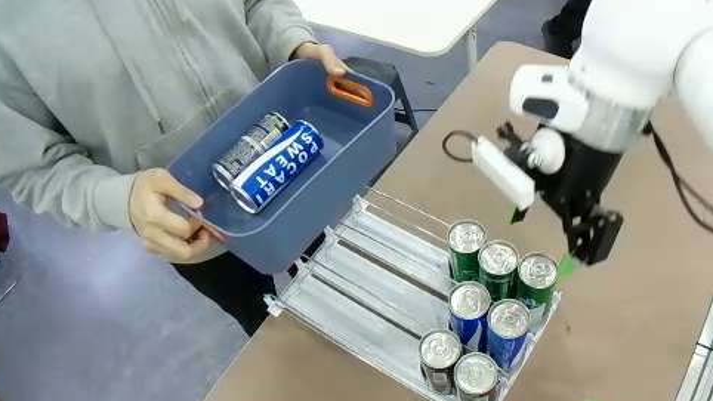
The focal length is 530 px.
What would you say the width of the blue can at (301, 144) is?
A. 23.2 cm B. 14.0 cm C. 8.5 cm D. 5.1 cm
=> D.
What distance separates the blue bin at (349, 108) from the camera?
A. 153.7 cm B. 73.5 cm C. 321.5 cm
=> B.
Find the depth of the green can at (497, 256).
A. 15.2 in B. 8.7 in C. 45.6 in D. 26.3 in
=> D.
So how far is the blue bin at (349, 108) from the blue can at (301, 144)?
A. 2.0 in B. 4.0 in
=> B.
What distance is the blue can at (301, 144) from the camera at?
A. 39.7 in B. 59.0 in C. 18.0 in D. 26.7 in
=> D.
